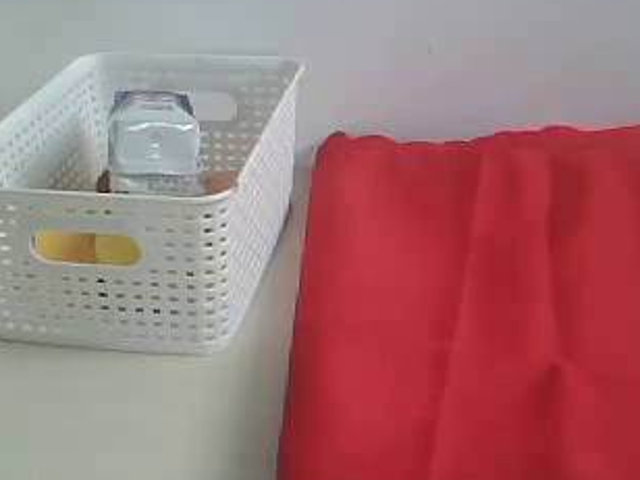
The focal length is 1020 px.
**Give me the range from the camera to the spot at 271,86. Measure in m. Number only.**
0.646

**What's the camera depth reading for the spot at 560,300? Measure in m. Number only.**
0.516

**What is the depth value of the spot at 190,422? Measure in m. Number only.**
0.454

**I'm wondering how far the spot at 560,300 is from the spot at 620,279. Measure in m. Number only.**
0.039

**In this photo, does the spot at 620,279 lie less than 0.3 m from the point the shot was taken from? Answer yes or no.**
no

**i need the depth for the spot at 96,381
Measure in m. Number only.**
0.485

